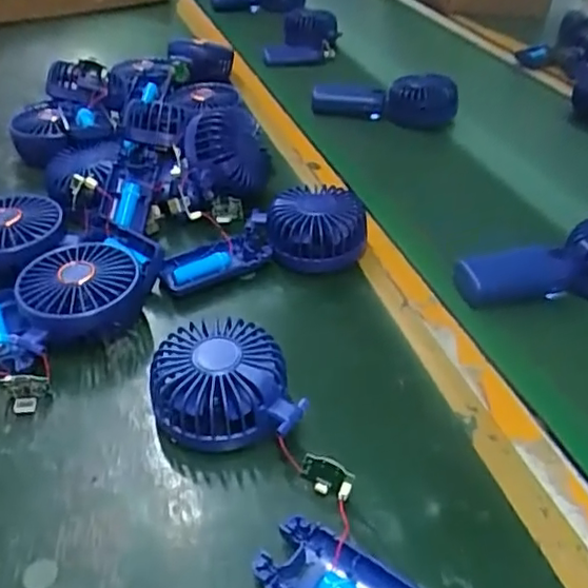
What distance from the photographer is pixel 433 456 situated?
38.5 centimetres

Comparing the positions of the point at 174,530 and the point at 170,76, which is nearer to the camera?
the point at 174,530

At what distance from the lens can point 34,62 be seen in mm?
1002

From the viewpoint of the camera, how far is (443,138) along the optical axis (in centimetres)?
82.3

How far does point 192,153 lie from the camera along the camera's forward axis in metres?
0.586

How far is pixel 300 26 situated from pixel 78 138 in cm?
52.4

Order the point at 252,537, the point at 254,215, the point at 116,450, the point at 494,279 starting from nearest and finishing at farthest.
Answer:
the point at 252,537, the point at 116,450, the point at 494,279, the point at 254,215

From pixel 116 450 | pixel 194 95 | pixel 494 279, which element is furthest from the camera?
pixel 194 95

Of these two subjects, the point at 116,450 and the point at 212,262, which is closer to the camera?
the point at 116,450

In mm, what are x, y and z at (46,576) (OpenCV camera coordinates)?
(-127, 146, 323)

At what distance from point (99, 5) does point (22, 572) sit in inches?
40.87

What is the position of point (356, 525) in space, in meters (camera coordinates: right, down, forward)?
(0.035, 0.129, 0.348)

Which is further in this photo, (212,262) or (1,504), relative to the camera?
(212,262)

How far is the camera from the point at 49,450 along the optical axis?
0.388 metres

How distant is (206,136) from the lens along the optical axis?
57.4cm

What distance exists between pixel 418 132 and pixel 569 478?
54.8 cm

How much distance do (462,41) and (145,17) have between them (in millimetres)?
564

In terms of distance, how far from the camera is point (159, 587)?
12.57 inches

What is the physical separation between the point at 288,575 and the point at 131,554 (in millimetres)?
84

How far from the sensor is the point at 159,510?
1.168ft

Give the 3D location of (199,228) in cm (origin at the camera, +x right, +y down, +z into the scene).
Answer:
(-8.8, -6.1, 58.3)

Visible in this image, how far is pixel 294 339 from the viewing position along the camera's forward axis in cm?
47.9

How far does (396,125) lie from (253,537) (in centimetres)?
61.3
